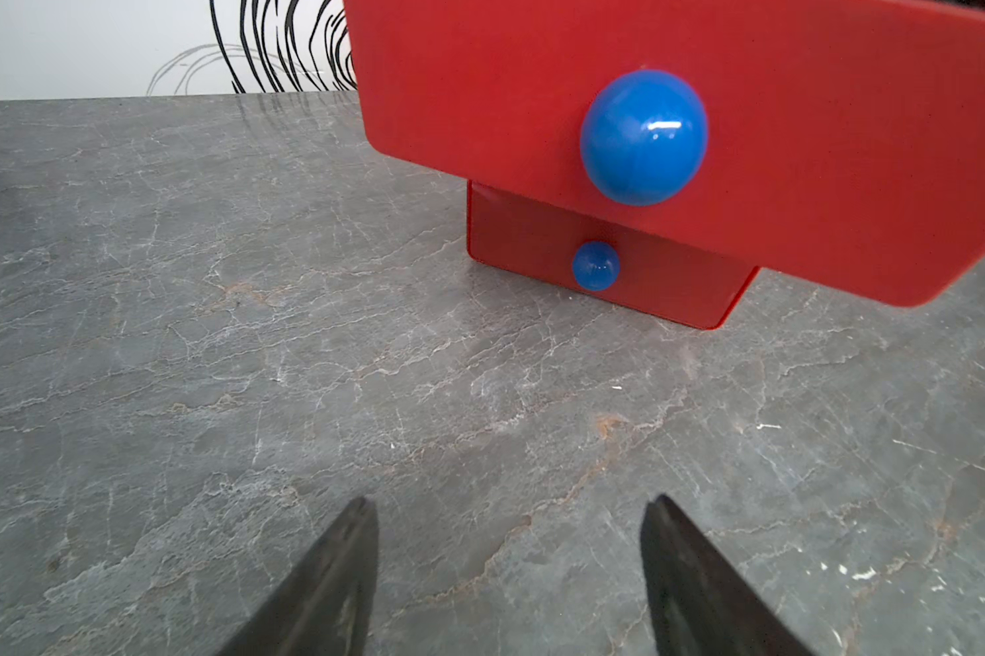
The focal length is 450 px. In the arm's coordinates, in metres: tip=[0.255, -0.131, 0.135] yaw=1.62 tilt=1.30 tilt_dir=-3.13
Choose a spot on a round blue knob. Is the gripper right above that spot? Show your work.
Round blue knob: pixel (645, 117)
Spot straight below the gripper: (465, 641)
Offset right in the picture ≈ 0.023 m
Offset up in the picture ≈ 0.058 m
Picture right, in the arm's axes = (cos(yaw), sin(yaw)) = (cos(1.62), sin(1.62)) = (-0.049, 0.999)
Picture up, in the arm's axes = (-sin(yaw), cos(yaw)) = (-0.999, -0.049)
Move = offset right * picture right + offset up * picture up = 0.023 * (-0.049, 0.999) + 0.058 * (-0.999, -0.049) = (-0.059, 0.020) m
Goal = tip + move = (0.255, -0.131) + (-0.059, 0.020) = (0.196, -0.111) m
Distance to move = sqrt((-0.059)^2 + 0.020^2) = 0.062 m
Lined up (within 0.02 m)? 0.062 >= 0.02, so no
